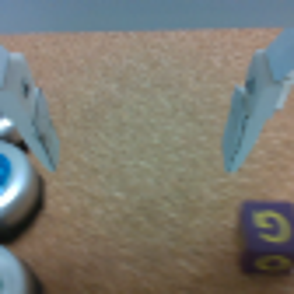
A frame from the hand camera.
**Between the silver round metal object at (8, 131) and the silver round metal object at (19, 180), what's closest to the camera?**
silver round metal object at (19, 180)

